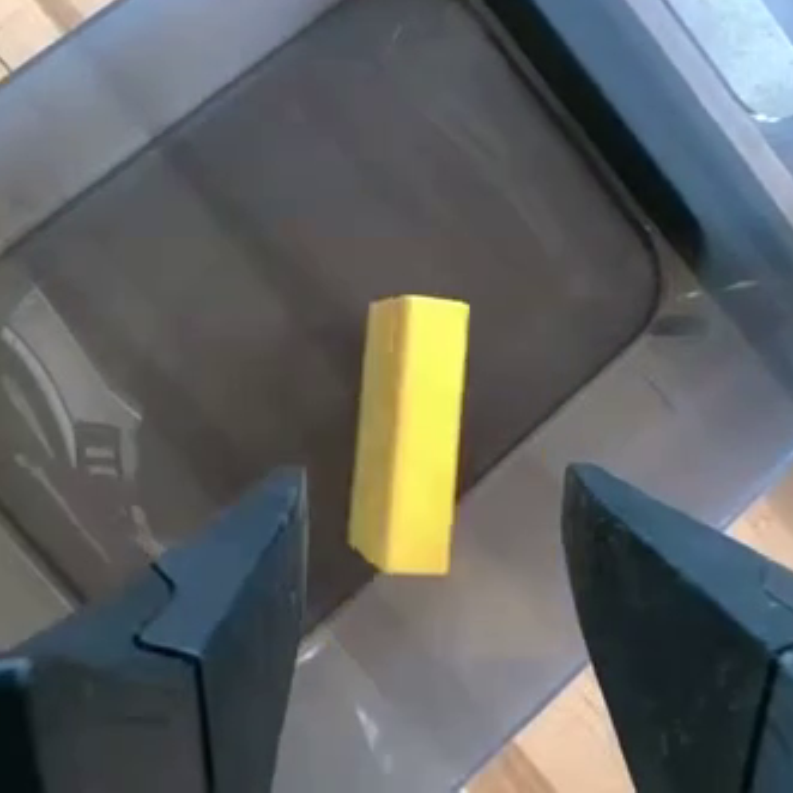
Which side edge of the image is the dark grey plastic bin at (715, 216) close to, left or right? Right.
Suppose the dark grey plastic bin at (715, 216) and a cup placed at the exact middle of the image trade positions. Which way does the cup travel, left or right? Right.
